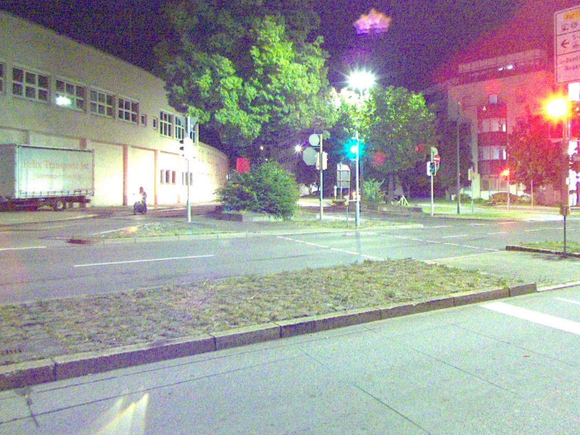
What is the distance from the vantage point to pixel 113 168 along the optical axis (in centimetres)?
4180

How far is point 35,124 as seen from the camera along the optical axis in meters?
32.7

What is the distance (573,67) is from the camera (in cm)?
1249

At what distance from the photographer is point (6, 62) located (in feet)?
99.5

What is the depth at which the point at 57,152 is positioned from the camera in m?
30.5

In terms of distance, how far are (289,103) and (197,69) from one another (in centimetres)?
496

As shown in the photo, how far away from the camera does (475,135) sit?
71128 mm

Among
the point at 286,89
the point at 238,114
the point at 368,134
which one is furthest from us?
the point at 368,134

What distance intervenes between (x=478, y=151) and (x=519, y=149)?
5.94 m

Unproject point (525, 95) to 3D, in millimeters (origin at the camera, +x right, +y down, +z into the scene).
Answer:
(29895, -14927, 65532)

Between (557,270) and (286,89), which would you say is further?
(286,89)

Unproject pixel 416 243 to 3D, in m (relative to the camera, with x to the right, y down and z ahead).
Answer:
(3.39, 0.65, 13.96)

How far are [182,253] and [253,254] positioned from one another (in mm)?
1500

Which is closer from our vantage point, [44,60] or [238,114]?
[238,114]

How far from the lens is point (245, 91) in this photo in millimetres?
22037

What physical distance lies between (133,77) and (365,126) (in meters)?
20.3

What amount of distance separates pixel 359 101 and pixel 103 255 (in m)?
32.3

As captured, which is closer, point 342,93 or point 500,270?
point 500,270

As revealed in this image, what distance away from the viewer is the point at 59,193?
30805 millimetres

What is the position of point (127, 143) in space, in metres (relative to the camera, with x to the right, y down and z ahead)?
(-13.83, -6.06, 43.37)

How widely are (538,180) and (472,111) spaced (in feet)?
41.9

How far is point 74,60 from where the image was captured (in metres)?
36.1

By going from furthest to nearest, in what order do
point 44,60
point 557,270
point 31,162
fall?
point 44,60
point 31,162
point 557,270
